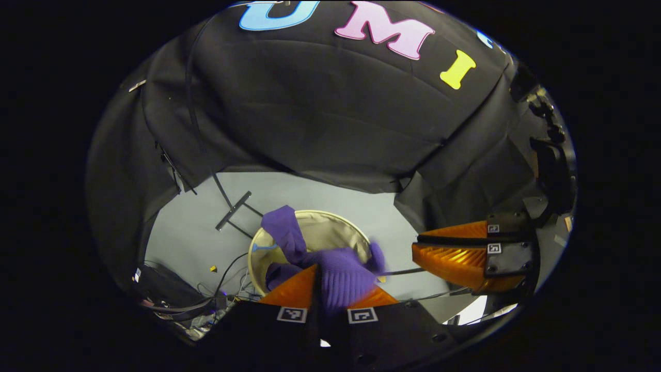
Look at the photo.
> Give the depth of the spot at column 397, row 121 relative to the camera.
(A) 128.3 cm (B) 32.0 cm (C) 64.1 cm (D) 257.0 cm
(C)
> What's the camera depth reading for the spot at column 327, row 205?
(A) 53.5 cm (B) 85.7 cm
(B)
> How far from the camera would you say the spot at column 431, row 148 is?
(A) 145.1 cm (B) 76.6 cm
(B)
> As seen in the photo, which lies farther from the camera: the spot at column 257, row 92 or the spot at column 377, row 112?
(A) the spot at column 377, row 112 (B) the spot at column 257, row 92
(A)
